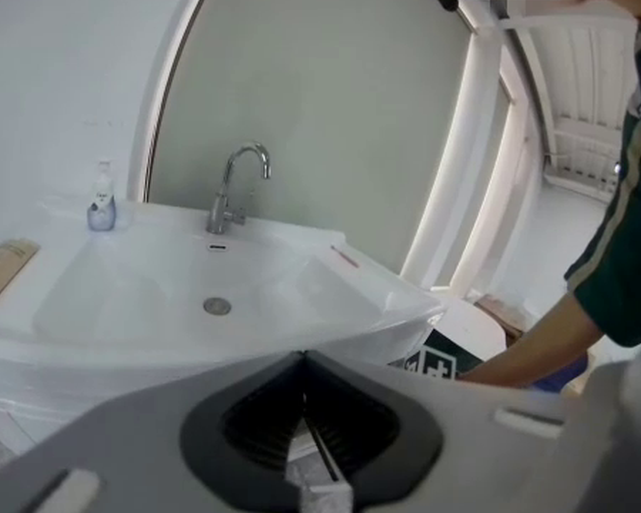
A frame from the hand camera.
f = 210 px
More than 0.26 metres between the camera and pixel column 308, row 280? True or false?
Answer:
true
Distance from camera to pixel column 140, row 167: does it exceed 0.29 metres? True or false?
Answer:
true
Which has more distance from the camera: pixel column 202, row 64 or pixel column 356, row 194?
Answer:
pixel column 356, row 194
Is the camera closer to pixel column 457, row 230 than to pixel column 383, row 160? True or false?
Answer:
false
